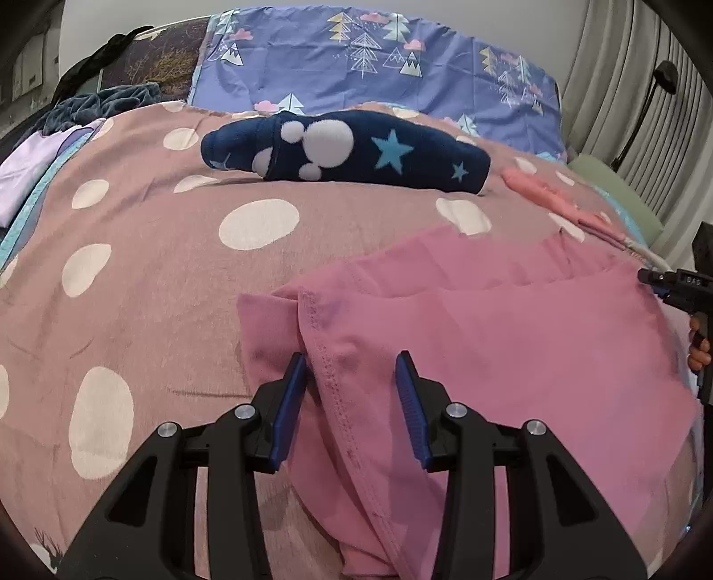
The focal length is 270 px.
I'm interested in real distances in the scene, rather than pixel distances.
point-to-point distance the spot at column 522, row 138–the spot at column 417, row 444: 117 cm
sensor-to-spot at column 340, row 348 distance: 12 cm
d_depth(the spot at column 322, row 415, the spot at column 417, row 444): 4 cm
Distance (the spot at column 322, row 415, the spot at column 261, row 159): 30 cm
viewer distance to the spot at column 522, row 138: 81 cm
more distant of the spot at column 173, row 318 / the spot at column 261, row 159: The spot at column 261, row 159
